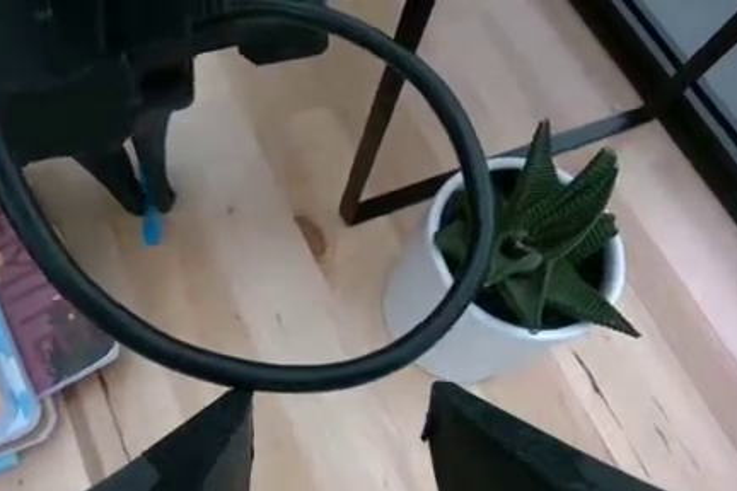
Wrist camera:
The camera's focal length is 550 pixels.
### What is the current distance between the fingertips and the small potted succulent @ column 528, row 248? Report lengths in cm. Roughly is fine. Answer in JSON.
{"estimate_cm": 11}

